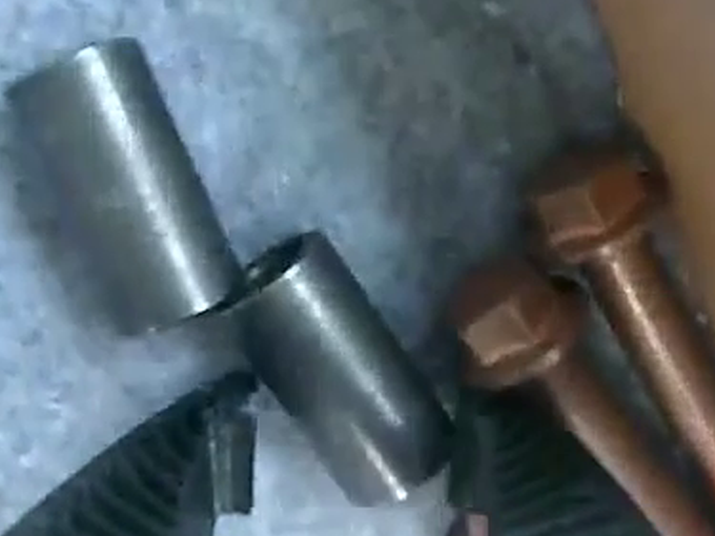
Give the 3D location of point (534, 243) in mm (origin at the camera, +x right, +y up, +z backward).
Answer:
(24, 3, -115)

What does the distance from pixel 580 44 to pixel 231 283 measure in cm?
5.7

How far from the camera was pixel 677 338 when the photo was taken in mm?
115

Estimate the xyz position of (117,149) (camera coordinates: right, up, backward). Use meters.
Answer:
(-0.028, 0.014, -0.099)

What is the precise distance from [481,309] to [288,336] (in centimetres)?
2.5

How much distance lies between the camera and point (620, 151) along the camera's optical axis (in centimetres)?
10.9

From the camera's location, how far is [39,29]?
108 mm

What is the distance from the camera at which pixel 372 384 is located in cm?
10.9

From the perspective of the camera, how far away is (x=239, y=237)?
116 mm

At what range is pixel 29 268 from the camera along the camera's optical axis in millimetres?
115

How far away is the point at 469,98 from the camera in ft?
0.378

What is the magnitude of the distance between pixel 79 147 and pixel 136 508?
0.134 ft

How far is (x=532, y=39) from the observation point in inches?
4.50

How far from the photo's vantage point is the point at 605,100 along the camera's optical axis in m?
0.117

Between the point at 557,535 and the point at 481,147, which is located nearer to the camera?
the point at 557,535

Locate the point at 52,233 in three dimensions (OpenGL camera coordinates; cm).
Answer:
(-4.0, 0.5, -11.4)

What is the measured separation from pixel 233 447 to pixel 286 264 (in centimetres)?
2.4

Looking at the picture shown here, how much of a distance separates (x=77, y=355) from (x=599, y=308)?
0.233ft

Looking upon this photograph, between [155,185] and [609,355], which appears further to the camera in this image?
[609,355]

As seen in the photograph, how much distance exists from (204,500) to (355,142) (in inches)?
1.95

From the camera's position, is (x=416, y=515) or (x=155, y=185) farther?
(x=416, y=515)
